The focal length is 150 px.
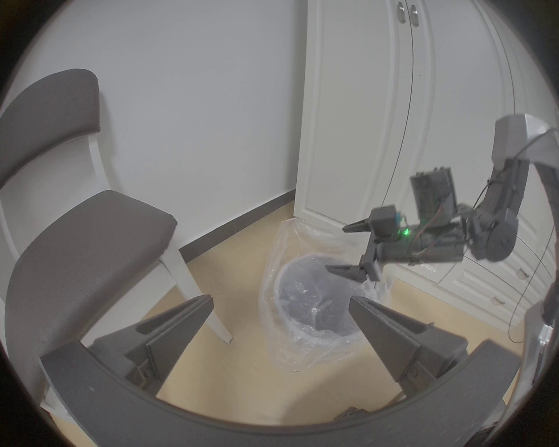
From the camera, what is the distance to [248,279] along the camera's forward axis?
1.914ft

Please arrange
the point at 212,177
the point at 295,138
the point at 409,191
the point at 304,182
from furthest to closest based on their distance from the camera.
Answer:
the point at 295,138
the point at 304,182
the point at 212,177
the point at 409,191

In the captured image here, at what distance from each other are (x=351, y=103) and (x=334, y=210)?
434 mm

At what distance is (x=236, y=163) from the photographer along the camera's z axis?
2.112 feet

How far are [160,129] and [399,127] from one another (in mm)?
748

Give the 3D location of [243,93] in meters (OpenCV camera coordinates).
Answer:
(-0.149, -0.542, 0.494)

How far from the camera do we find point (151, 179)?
1.274 ft

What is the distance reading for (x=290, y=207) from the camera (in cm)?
108.6

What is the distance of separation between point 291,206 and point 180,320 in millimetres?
1059

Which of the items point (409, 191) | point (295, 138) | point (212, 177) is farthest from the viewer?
point (295, 138)

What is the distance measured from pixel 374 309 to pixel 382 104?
0.584m

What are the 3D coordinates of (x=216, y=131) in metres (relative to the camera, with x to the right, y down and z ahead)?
(-0.240, -0.356, 0.498)

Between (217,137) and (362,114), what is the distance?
53.6cm

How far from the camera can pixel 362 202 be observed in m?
0.549

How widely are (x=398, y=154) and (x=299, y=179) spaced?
43.0 cm

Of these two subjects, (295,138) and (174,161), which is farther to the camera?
(295,138)

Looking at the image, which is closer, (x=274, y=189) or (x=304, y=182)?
(x=304, y=182)

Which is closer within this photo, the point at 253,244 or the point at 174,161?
the point at 174,161

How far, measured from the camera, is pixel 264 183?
2.774 ft

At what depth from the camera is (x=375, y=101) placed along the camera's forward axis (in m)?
0.349

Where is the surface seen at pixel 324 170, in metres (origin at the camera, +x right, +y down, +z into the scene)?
(0.190, -0.227, 0.597)

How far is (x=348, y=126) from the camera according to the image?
45.1 cm

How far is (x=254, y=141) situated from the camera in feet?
2.184
